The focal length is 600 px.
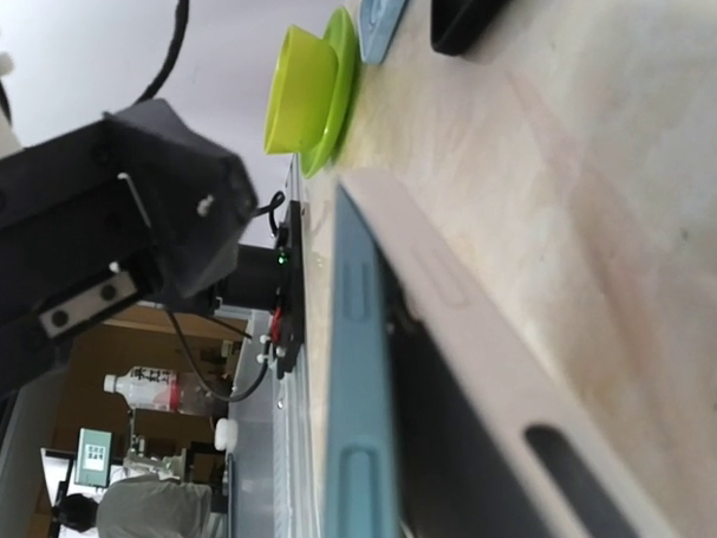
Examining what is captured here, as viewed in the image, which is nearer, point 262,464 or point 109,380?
point 262,464

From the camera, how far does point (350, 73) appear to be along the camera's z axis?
0.45 m

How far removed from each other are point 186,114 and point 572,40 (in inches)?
23.87

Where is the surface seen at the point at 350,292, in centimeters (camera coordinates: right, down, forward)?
(-0.1, 0.4, 9.1)

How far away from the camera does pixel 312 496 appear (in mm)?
397

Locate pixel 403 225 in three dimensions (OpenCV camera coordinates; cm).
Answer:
(0.8, -0.8, 10.9)

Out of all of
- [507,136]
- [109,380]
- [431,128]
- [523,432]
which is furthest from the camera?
[109,380]

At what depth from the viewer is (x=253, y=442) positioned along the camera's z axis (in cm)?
72.0

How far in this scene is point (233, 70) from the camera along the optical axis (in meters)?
0.67

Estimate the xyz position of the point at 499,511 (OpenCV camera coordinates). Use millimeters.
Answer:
(16, 27, 65)

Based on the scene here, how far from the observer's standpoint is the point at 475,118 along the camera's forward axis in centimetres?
23.8

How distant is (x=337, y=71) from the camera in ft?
1.57

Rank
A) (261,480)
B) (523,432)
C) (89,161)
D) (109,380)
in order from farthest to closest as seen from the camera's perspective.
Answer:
1. (109,380)
2. (261,480)
3. (89,161)
4. (523,432)

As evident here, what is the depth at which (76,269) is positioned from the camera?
0.622 ft

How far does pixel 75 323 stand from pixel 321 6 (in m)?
0.53

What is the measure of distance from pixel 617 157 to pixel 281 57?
17.17 inches

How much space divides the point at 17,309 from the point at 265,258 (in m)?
0.40

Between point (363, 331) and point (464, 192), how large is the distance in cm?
16.7

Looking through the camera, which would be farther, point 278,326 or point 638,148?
point 278,326

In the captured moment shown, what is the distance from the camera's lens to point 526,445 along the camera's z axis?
64 millimetres

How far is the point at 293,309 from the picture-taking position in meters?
0.53

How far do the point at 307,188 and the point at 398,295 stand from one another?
52.4 cm
